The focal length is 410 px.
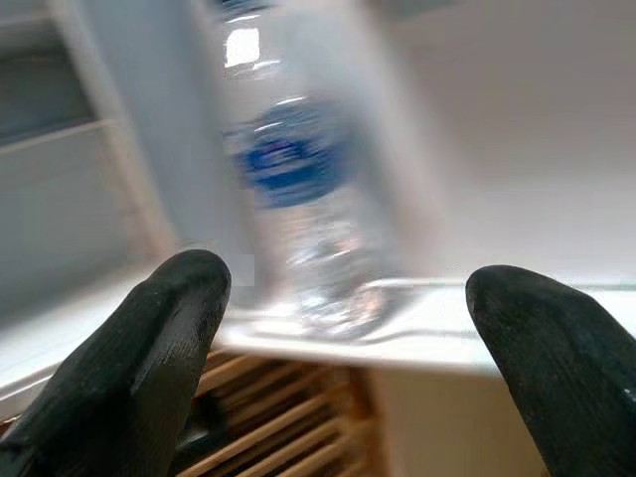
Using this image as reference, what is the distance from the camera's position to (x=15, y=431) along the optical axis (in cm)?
5.2

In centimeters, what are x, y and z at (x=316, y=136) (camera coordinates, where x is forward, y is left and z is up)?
(21.5, 0.3, 5.4)

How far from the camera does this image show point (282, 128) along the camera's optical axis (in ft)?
0.69

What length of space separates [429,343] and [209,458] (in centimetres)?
38.9

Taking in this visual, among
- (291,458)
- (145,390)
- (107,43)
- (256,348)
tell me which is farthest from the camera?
(291,458)

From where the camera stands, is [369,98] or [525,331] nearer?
[525,331]

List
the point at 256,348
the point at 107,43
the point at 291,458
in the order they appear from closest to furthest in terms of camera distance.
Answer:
1. the point at 107,43
2. the point at 256,348
3. the point at 291,458

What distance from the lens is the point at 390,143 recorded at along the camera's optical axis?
0.25 metres

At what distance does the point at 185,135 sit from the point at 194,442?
0.41m

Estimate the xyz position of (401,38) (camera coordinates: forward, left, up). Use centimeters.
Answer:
(22.0, -4.4, 11.0)

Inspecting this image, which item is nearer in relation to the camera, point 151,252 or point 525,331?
point 525,331

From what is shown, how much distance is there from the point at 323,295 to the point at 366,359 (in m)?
0.05

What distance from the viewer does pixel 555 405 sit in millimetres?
69

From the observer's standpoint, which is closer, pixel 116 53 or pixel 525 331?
pixel 525 331

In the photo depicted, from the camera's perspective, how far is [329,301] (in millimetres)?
256

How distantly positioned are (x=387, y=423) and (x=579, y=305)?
0.49 meters

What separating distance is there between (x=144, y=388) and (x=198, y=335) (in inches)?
0.85

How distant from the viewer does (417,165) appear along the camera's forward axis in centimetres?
25.1

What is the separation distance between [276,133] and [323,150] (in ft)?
0.09

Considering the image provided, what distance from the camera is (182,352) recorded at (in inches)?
2.90

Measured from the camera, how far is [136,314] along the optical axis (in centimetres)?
6.6

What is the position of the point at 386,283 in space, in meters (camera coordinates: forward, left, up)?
(0.256, -0.041, -0.029)

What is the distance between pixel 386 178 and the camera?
25.8cm
